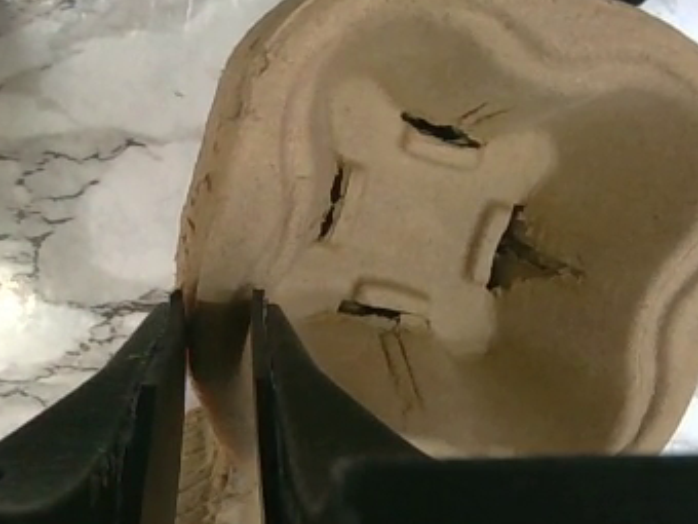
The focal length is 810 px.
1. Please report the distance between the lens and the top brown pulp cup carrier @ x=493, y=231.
Roughly 19.7 cm from the viewpoint.
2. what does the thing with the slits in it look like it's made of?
molded paper pulp
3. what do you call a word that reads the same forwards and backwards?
it's called a palindrome.
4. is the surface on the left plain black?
no, it's white with dark veins
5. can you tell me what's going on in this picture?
a gripper's dark fingers are at the edge of a brown molded carrier with torn slits, above a white marble-look surface.
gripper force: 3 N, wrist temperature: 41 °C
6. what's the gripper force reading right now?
the gripper force is 3 N.
